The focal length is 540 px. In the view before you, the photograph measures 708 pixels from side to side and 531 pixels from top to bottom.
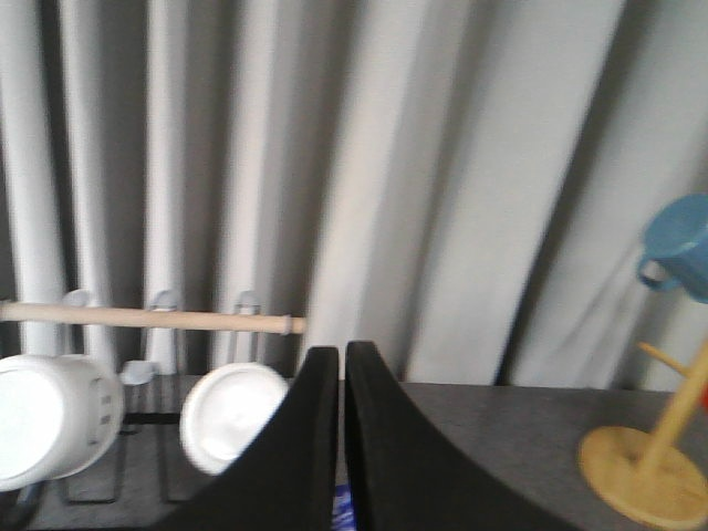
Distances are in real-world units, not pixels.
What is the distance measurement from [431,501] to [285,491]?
1.7cm

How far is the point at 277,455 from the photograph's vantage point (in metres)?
0.073

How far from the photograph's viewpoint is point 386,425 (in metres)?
0.080

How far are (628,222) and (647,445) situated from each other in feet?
0.775

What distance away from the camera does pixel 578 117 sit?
51.4cm

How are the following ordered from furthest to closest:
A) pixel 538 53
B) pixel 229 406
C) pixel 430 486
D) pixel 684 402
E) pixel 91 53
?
1. pixel 684 402
2. pixel 538 53
3. pixel 91 53
4. pixel 229 406
5. pixel 430 486

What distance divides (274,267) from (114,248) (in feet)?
0.516

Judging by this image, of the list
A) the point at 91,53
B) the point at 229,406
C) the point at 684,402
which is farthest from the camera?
the point at 684,402

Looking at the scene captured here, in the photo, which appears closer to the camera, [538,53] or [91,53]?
[91,53]

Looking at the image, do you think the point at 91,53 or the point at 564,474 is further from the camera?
the point at 564,474

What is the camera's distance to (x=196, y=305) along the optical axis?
59.1 cm

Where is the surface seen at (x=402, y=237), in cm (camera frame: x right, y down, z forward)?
(5.1, -0.4, 57.8)

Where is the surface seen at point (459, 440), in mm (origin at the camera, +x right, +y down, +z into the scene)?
(112, 214, 583)

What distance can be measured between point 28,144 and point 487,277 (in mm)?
470

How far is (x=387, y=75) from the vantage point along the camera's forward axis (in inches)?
18.85

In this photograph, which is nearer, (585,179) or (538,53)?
(538,53)

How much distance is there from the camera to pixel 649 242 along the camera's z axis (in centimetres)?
47.7

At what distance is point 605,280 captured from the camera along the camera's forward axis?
2.022 feet

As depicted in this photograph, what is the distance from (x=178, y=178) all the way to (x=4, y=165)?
0.151 metres

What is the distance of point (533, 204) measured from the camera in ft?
1.836

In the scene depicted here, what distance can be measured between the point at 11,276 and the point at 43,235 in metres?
0.092

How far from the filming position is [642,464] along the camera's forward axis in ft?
1.838

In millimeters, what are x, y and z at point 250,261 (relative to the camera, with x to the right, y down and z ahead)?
(-108, 21, 560)
